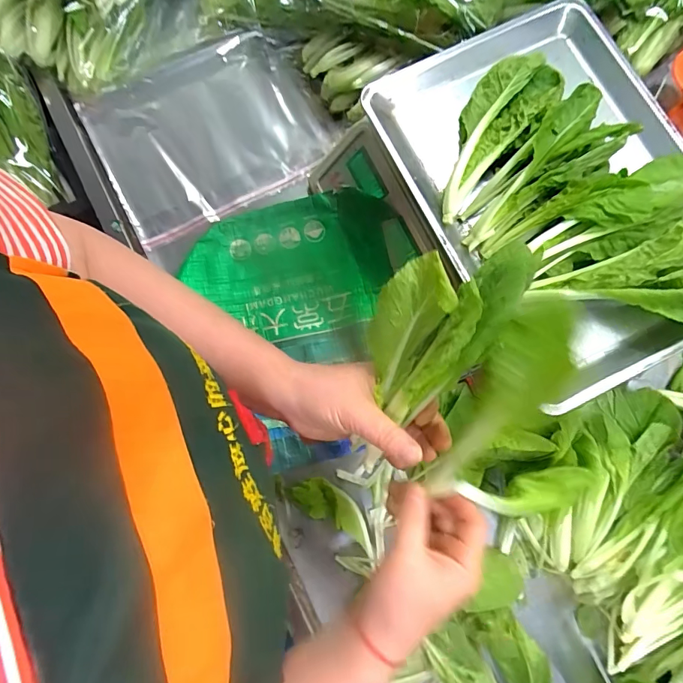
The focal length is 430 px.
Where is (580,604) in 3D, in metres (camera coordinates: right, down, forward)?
(0.240, 0.264, 0.435)

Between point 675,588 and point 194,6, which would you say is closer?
point 675,588

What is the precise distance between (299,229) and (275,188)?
2.54 inches

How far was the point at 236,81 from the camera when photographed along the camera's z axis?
542 mm

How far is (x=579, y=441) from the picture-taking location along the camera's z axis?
0.40 metres

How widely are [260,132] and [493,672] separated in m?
0.64

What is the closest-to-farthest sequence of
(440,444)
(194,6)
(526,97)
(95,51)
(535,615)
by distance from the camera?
(440,444) → (526,97) → (535,615) → (95,51) → (194,6)

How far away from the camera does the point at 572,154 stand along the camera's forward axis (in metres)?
0.37

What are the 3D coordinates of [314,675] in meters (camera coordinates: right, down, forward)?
(-0.018, 0.226, 0.295)

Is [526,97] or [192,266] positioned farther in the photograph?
[192,266]

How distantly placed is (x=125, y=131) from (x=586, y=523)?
65.7cm

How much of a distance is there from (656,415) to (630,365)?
0.13 meters

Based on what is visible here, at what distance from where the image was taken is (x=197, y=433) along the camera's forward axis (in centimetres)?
25.5

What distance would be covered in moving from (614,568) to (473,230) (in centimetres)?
33.8

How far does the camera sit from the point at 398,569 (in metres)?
0.30

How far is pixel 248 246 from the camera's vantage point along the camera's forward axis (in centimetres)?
49.5

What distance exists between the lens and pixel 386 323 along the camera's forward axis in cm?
30.3

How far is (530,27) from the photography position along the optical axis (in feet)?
1.38

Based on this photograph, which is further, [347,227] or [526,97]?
[347,227]

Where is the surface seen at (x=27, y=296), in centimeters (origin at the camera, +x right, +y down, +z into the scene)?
(-15.3, -2.2, 21.1)

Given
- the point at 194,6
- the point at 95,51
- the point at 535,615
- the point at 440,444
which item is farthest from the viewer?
the point at 194,6

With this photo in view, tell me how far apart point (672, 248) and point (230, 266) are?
1.349 feet

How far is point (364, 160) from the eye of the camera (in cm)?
45.4
